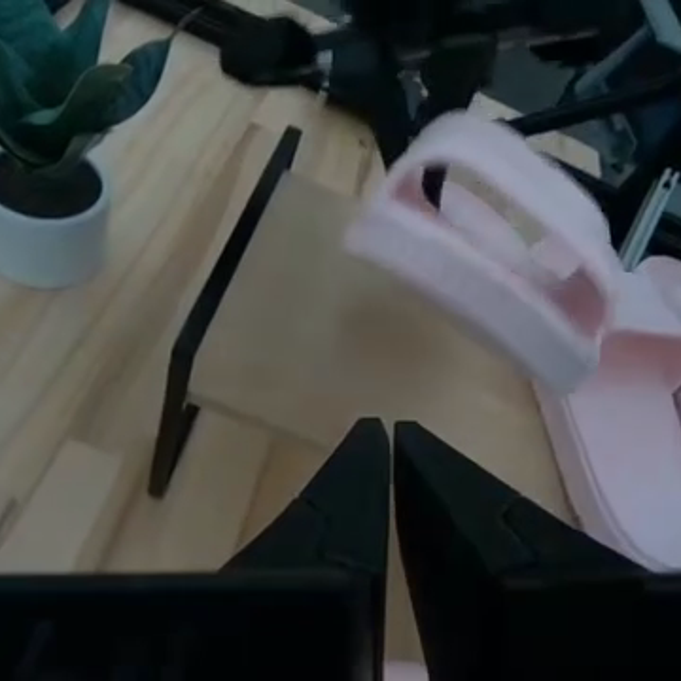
Find the left/right offset of the potted plant @ (23, 74) relative to the tips of the gripper. -> left 7.9 in
Please estimate how far the potted plant @ (23, 74) lies ahead of the gripper tips along its pointing axis. -> 12.1 in
What vertical correction in the tool frame aligns the tool tip with the potted plant @ (23, 74)? -> up 3.3 in
